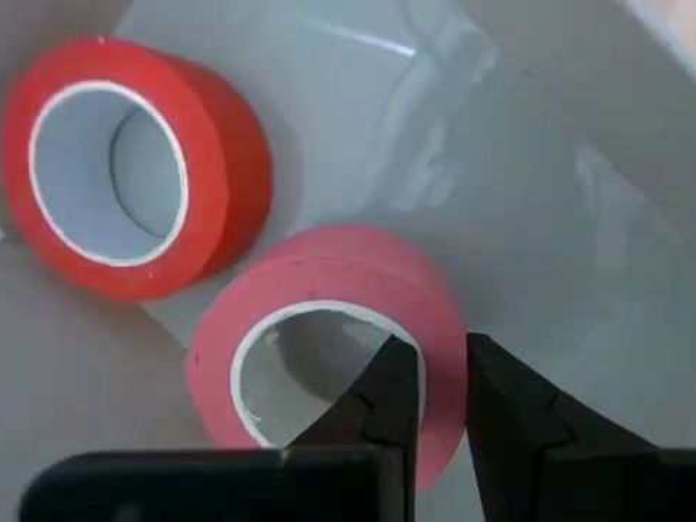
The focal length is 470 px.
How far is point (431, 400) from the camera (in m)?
0.099
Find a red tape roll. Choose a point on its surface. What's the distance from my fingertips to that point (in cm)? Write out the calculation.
Where the fingertips would meet: at (436, 348), depth: about 11.0 cm
Red tape roll: at (100, 79), depth: about 10.7 cm
Forward = object depth - fingertip depth = 10.7 - 11.0 = -0.3 cm
Right of the fingertips: about -7.7 cm
Down from the fingertips: about -6.2 cm
Straight-line distance = sqrt(forward^2 + right^2 + down^2) = sqrt((-0.3)^2 + (-7.7)^2 + (-6.2)^2) = 9.9 cm
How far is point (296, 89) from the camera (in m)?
0.125
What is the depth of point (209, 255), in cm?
11.4
